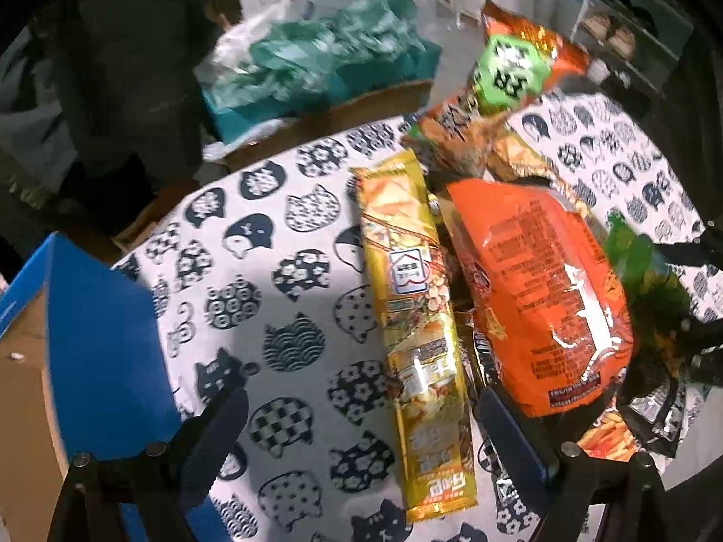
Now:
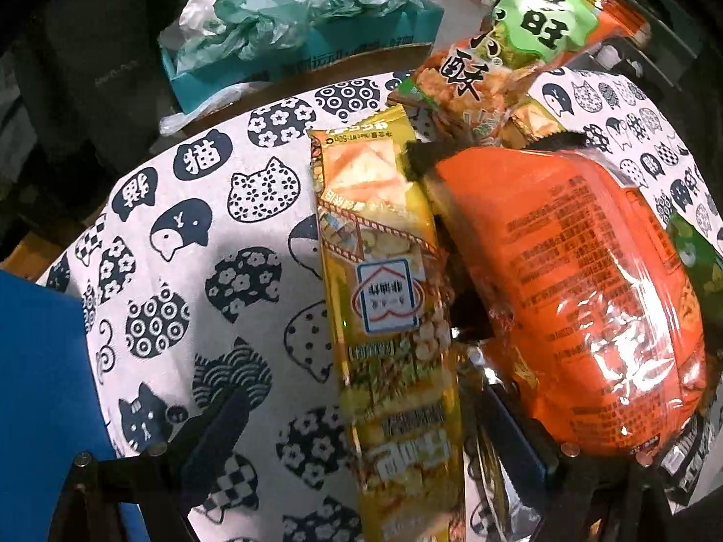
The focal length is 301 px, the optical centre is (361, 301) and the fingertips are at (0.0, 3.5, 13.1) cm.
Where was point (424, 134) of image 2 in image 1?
[428, 165]
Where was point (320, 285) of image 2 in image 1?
[358, 275]
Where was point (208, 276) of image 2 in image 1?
[274, 269]
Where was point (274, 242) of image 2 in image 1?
[323, 246]
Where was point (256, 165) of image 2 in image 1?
[305, 190]
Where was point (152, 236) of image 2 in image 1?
[225, 240]
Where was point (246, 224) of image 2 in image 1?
[301, 233]
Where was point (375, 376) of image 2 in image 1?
[402, 321]
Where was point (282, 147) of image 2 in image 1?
[324, 177]
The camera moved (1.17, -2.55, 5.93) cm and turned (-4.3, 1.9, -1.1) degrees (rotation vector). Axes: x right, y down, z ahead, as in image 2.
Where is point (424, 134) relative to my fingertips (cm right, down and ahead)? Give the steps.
In image 1: (428, 165)
Lens distortion: too large to triangulate
Depth by eye: about 16.6 cm
Right of the camera: about 4.0 cm
Down from the camera: about -10.5 cm
Offset = (right, down, depth) - fingertips = (4.0, -10.5, 16.6) - (0.0, 3.5, 13.1) = (4.0, -14.0, 3.5) cm
Between the fingers? no
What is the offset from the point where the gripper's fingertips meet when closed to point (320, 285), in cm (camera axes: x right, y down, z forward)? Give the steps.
In image 1: (358, 275)
Lens distortion: small
With the camera's turn undone = (358, 275) rotated by (4.3, -1.9, 1.1) degrees = (349, 252)
Disparity in y = 252 - 285 = -33 px
Pixels from centre = 252 - 301 = -49 px
Depth = (focal length * move down - pixels from centre * move ahead) / disparity = (301 * (-2.55) - (-49) * 5.93) / (-33) = (-767.55 - (-290.57)) / (-33) = -476.98 / (-33) = 14.5 cm
Right of the camera = (x - centre x) * depth / focal length = (320 - 361) * 14.5 / 301 = -2.0 cm
Down from the camera = (y - centre y) * depth / focal length = (285 - 301) * 14.5 / 301 = -0.8 cm
Offset = (right, down, depth) - fingertips = (-2.0, -0.8, 14.5) - (0.0, 3.5, 13.1) = (-2.0, -4.3, 1.4) cm
Between the fingers? no
